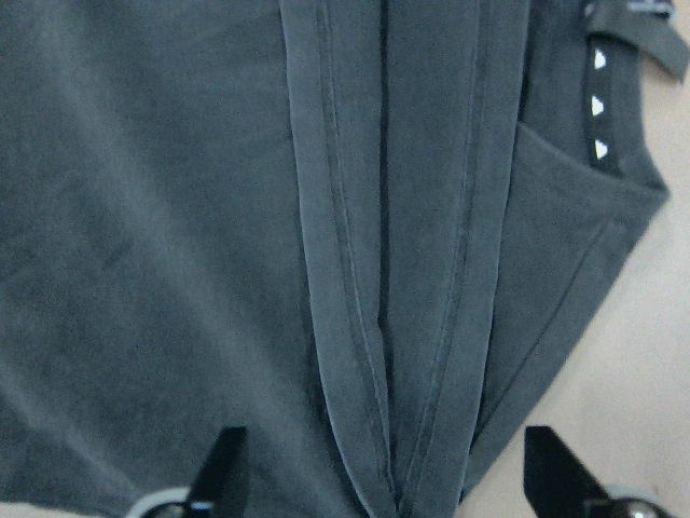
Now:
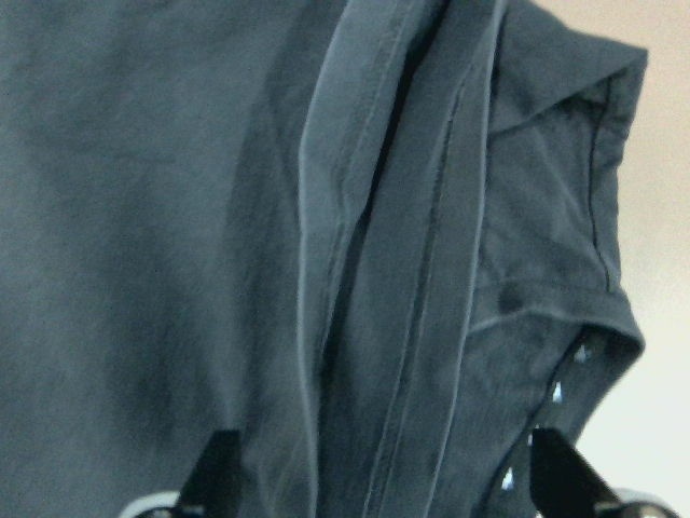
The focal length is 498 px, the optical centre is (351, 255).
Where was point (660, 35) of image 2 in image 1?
out of view
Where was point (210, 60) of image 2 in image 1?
out of view
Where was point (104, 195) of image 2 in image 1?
out of view
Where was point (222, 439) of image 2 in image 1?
on the gripper
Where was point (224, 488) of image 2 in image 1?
on the gripper
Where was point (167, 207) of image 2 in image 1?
out of view
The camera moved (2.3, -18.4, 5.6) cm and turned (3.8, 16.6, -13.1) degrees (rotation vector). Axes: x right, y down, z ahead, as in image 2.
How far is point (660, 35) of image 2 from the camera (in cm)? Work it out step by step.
Same point in image 1: out of view, so can't triangulate
Depth: about 26.6 cm
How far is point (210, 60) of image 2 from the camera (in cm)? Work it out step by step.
Same point in image 1: out of view, so can't triangulate
Depth: about 21.7 cm
